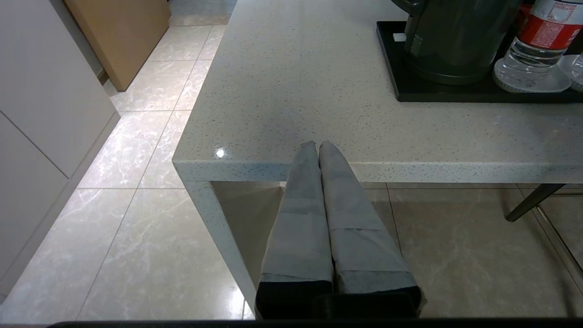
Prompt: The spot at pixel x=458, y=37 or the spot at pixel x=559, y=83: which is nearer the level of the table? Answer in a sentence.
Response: The one that's lower is the spot at pixel x=559, y=83.

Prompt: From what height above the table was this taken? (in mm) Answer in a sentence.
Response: The camera is 275 mm above the table.

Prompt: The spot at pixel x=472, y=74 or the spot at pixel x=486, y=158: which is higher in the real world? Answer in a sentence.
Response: The one that's higher is the spot at pixel x=472, y=74.

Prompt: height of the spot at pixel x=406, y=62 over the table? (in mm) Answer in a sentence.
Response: Measured up from the table, the spot at pixel x=406, y=62 is at 16 mm.

